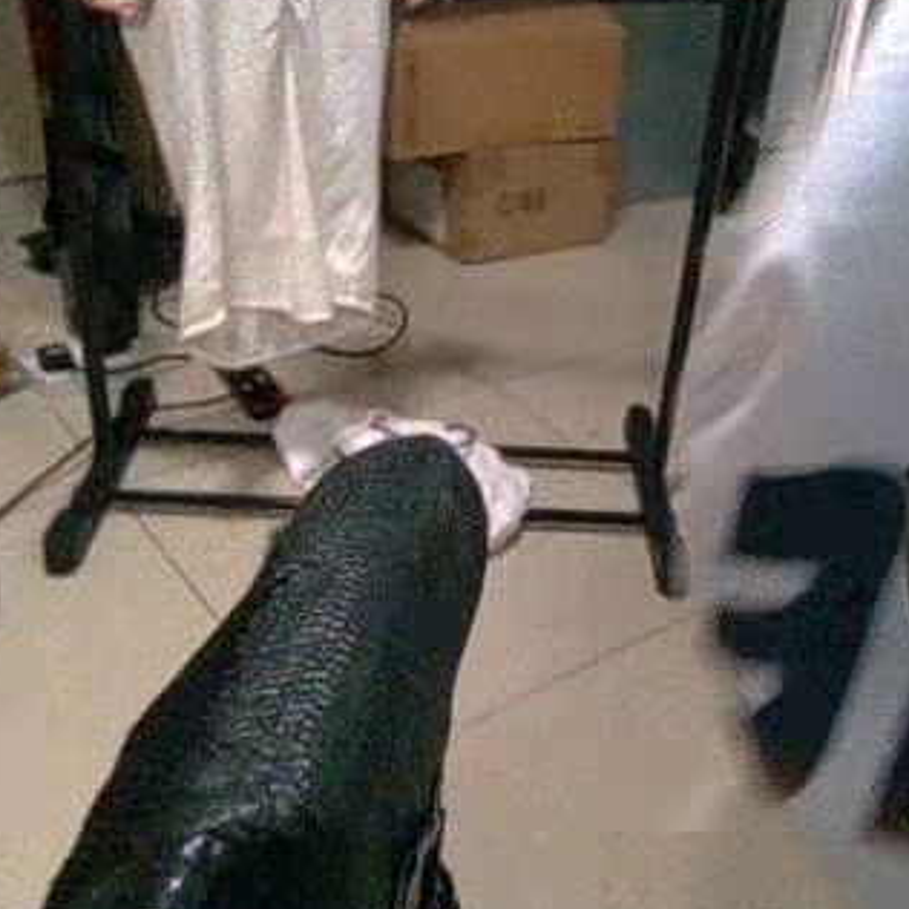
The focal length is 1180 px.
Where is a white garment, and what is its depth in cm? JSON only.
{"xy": [257, 44], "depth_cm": 118.2}
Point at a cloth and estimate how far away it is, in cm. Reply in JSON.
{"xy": [320, 432], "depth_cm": 155.0}
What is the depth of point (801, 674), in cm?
32.3
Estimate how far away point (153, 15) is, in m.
1.10
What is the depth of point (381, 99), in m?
1.30
